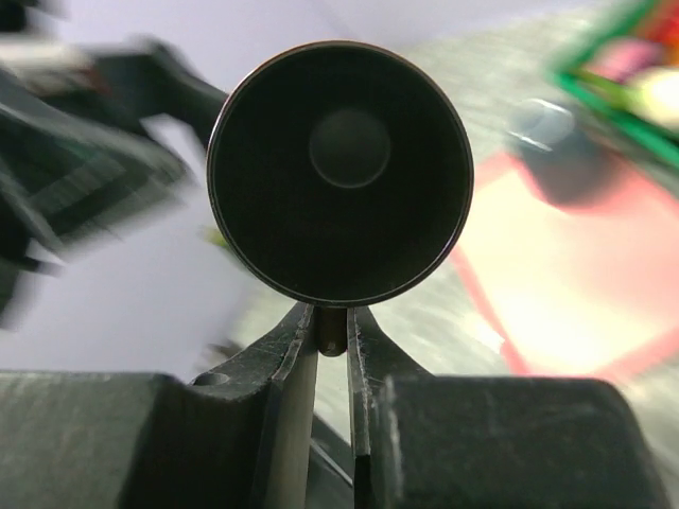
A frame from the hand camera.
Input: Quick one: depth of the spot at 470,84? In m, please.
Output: About 0.703 m.
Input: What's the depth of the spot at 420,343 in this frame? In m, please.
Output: 0.550 m or so.
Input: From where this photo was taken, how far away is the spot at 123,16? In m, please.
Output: Somewhere near 0.647 m.
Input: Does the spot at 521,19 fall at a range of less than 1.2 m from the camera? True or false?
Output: True
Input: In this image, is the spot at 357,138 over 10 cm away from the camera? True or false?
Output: True
